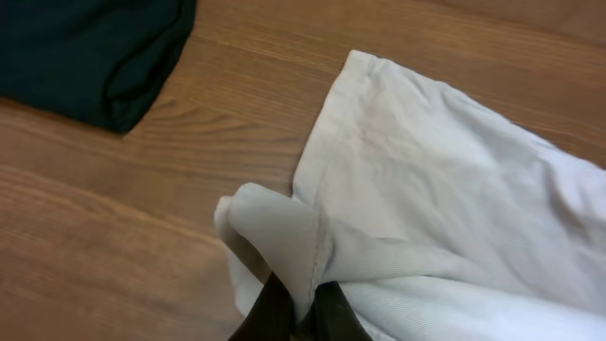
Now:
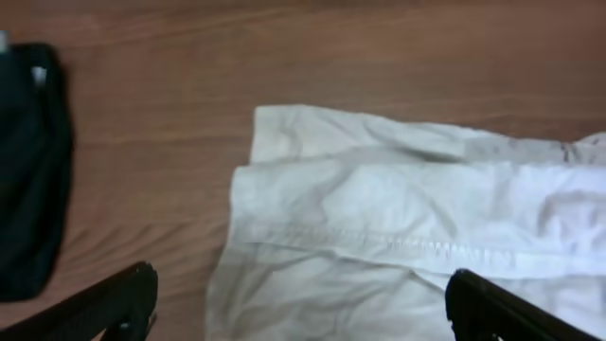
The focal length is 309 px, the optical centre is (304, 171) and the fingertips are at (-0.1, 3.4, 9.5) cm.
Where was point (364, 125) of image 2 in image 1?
[442, 91]
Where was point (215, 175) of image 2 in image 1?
[296, 95]
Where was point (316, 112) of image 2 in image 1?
[402, 69]
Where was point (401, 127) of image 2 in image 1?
[475, 103]
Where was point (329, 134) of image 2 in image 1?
[408, 90]
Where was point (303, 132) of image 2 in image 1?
[387, 80]
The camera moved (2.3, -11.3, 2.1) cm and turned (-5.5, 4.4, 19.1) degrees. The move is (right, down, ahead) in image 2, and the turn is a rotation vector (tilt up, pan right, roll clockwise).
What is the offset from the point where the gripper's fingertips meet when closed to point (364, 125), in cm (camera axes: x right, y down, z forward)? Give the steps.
In image 1: (442, 91)
Lens distortion: small
Without the rotation = (442, 91) rotated by (5.5, -4.4, -19.1) degrees = (381, 24)
Shift in y = 24 - 125 = -101 px
Pixels from centre = 24 - 171 = -147 px
Depth = (focal length × move down - pixels from centre × move ahead) / shift = (309 × (-11.3) - (-147) × 2.1) / (-101) = (-3491.7 - (-308.7)) / (-101) = -3183 / (-101) = 31.5 cm
Right of the camera = (x - centre x) × depth / focal length = (364 - 304) × 31.5 / 309 = 6.1 cm
Down from the camera = (y - centre y) × depth / focal length = (125 - 171) × 31.5 / 309 = -4.7 cm
From the fingertips = (right, down, depth) - fingertips = (6.1, -4.7, 31.5) - (-0.1, 3.4, 9.5) = (6.2, -8.1, 22.0) cm
Between the fingers? no
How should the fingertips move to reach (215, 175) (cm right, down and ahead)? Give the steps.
In image 1: (296, 95)
Lens distortion: small
Without the rotation = (296, 95) rotated by (5.5, -4.4, -19.1) degrees = (242, 74)
Shift in y = 74 - 175 = -101 px
Pixels from centre = 74 - 171 = -97 px
Depth = (focal length × move down - pixels from centre × move ahead) / shift = (309 × (-11.3) - (-97) × 2.1) / (-101) = (-3491.7 - (-203.7)) / (-101) = -3288 / (-101) = 32.6 cm
Right of the camera = (x - centre x) × depth / focal length = (215 - 304) × 32.6 / 309 = -9.4 cm
Down from the camera = (y - centre y) × depth / focal length = (175 - 171) × 32.6 / 309 = 0.4 cm
From the fingertips = (right, down, depth) - fingertips = (-9.4, 0.4, 32.6) - (-0.1, 3.4, 9.5) = (-9.3, -3.0, 23.1) cm
Between the fingers? no
